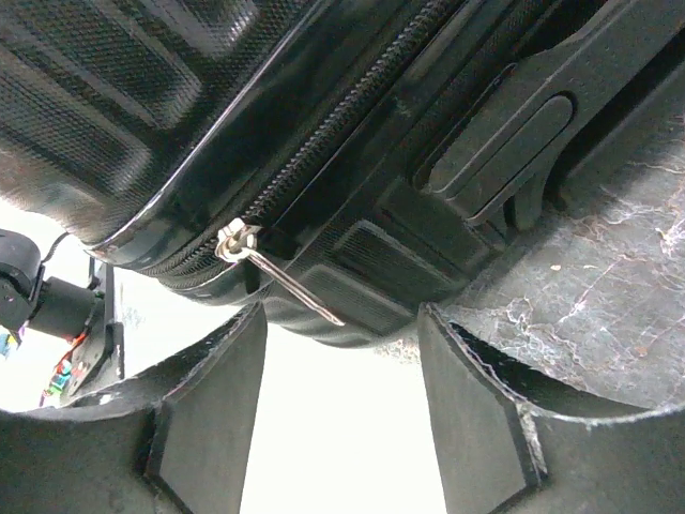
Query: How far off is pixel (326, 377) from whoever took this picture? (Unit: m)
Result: 0.243 meters
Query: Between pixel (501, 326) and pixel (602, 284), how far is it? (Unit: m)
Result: 0.040 meters
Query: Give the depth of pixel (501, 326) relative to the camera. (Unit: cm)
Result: 18.6 centimeters
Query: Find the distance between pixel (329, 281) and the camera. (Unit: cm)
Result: 15.1 centimeters
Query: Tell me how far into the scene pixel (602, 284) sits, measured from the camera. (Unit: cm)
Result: 16.6 centimeters
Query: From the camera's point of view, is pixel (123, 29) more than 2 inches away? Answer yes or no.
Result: Yes
